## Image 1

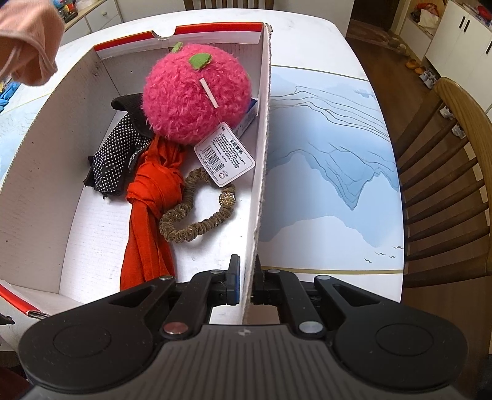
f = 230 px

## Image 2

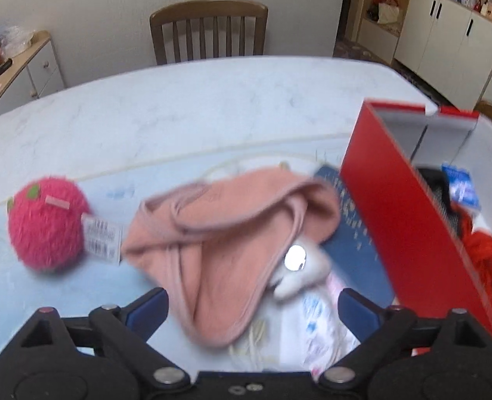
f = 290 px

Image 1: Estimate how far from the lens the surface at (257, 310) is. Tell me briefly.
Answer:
Somewhere near 144 mm.
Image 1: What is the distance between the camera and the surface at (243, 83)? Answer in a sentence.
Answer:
It's 168 mm away.
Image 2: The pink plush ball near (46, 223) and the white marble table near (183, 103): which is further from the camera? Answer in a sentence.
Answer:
The more distant is the white marble table.
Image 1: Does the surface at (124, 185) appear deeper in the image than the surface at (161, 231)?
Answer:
yep
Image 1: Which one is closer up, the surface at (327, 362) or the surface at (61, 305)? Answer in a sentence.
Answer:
The surface at (327, 362) is closer.
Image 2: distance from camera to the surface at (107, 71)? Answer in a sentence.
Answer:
The surface at (107, 71) sits about 1002 mm away.
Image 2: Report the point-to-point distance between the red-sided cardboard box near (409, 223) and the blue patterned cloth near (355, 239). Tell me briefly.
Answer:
Approximately 75 mm.
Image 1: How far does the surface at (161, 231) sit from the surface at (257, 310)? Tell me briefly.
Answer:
Approximately 93 mm.
